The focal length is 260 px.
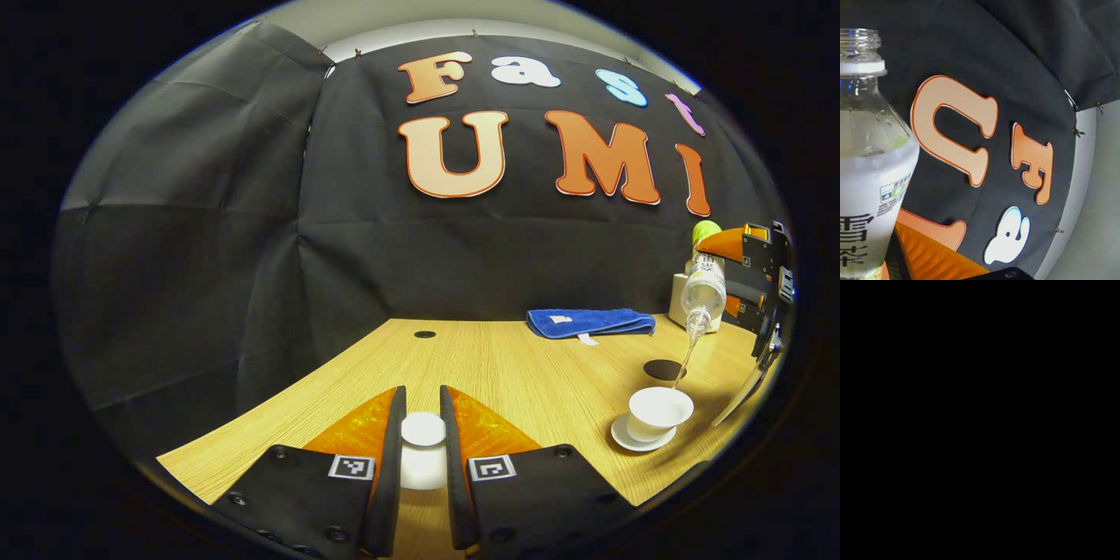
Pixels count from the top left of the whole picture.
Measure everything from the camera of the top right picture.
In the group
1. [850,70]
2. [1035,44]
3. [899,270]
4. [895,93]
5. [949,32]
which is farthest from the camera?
[1035,44]

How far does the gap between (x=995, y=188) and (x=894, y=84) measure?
477 millimetres

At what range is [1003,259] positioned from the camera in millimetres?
848

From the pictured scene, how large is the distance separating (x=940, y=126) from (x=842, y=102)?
0.617 m

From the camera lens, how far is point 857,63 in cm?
6.9

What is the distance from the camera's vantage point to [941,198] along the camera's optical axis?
658 mm

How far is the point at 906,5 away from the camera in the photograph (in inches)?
24.89

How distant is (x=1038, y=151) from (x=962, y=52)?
538 millimetres

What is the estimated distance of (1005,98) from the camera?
0.920m

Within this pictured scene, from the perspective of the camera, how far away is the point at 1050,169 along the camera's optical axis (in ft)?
3.644

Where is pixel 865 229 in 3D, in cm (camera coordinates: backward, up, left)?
(-8.1, -3.8, 3.7)

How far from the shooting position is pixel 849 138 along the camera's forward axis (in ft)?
0.223

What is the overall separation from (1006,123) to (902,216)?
1.633ft

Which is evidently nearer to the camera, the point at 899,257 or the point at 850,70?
the point at 850,70

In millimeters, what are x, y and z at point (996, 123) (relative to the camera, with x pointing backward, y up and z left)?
(-851, 59, -54)

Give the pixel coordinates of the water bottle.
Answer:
(842, 167)

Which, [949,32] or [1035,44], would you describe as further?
[1035,44]

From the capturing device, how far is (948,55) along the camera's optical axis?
0.739m
